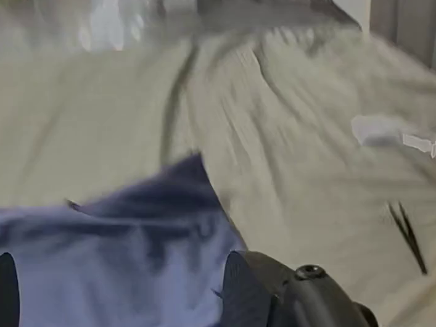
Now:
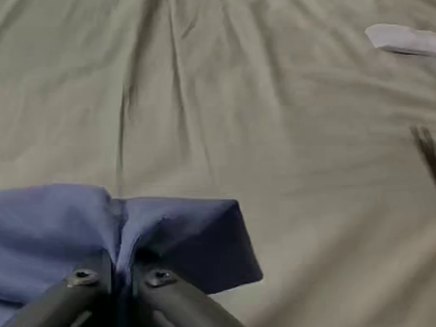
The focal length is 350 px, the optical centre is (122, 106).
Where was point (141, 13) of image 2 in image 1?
[160, 129]
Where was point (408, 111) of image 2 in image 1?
[387, 192]
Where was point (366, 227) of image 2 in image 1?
[351, 291]
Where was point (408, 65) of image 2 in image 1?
[386, 153]
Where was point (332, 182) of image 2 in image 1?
[323, 260]
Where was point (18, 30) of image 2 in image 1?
[55, 144]
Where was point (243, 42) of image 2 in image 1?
[247, 151]
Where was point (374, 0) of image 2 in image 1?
[357, 95]
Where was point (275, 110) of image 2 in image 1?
[276, 208]
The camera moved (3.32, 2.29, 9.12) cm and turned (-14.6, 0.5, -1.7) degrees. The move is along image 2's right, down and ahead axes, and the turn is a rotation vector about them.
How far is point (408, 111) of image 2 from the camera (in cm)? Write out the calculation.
Same point in image 1: (387, 192)
Lens distortion: too large to triangulate
Depth ≈ 29.3 cm
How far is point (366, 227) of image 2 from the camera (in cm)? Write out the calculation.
Same point in image 1: (351, 291)
Lens distortion: too large to triangulate
Depth ≈ 21.8 cm
